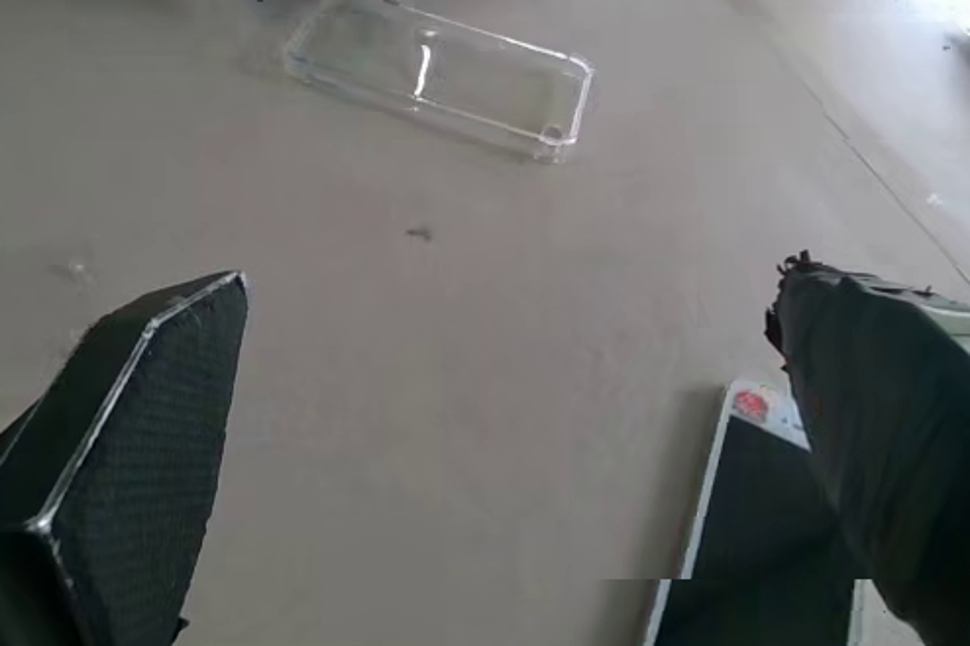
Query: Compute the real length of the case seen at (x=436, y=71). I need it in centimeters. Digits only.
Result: 12.6
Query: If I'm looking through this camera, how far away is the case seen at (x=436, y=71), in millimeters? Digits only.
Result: 326
